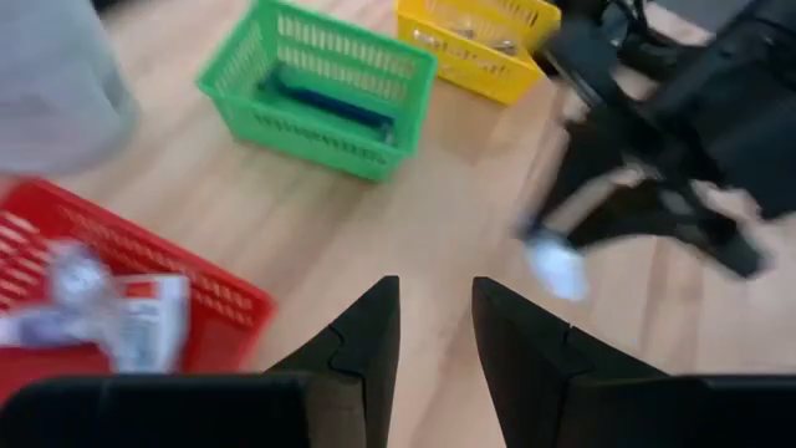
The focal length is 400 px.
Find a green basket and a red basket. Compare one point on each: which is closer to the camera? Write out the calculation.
Green basket: at (336, 60), depth ≈ 34.1 cm
Red basket: at (45, 213), depth ≈ 21.6 cm
Comparison: 21.6 < 34.1
Closer to the camera: red basket
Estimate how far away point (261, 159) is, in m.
0.309
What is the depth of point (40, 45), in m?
0.205
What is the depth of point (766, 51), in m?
0.177
